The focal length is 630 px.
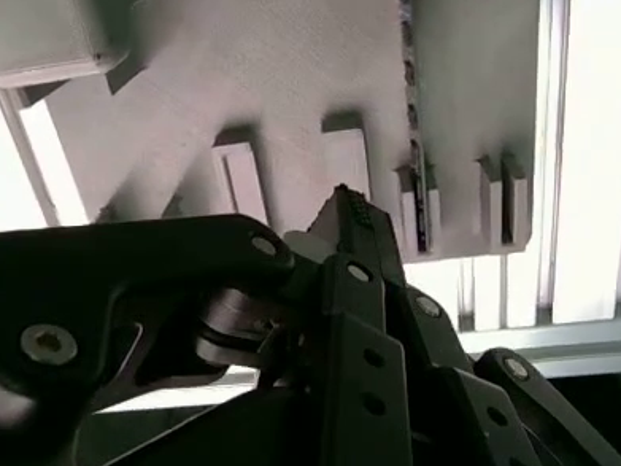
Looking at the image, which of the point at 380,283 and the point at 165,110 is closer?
the point at 380,283

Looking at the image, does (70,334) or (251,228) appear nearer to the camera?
(70,334)

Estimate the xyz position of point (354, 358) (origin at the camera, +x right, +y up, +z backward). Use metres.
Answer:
(0.006, -0.018, -0.091)

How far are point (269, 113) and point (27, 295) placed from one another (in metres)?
0.20

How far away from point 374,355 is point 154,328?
0.04 m

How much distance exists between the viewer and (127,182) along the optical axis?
292mm

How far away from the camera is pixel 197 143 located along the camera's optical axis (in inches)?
11.08

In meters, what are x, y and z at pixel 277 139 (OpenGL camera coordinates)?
(-0.015, 0.041, -0.278)

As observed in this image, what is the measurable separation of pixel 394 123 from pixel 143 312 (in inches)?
7.71

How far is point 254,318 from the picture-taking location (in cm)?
11.0

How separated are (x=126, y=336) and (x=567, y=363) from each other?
296mm

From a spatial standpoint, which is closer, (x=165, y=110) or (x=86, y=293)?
(x=86, y=293)

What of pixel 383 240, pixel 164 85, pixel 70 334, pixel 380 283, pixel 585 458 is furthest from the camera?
pixel 164 85

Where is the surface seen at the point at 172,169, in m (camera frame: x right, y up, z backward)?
(-0.063, 0.029, -0.288)

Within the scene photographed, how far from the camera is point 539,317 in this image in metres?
0.33

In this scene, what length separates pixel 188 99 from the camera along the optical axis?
0.891 feet

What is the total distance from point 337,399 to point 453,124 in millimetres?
210

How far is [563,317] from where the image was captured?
321mm

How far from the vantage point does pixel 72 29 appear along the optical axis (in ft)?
0.40

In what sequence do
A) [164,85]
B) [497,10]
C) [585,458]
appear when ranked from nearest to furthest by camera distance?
[585,458] < [497,10] < [164,85]

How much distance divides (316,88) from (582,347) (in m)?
0.20

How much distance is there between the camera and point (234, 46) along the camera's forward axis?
26.1 centimetres

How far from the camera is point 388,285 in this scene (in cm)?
12.7
